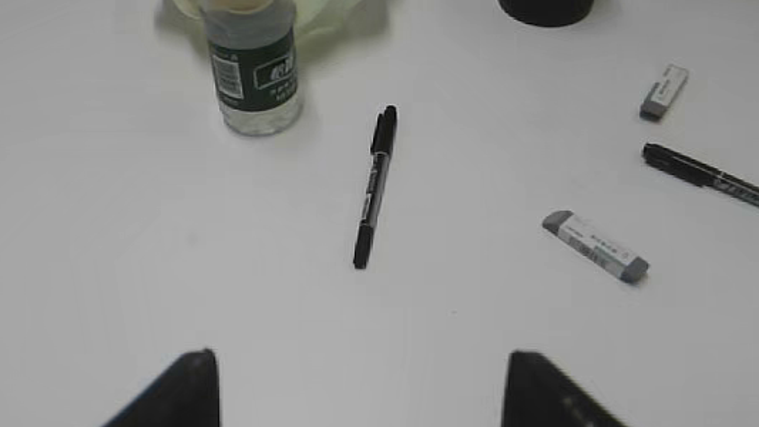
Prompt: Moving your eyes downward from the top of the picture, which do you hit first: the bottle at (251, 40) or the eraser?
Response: the bottle

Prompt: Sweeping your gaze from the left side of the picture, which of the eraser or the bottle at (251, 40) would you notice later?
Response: the eraser

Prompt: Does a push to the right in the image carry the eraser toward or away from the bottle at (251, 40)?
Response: away from

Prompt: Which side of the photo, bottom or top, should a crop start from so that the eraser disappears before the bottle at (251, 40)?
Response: bottom

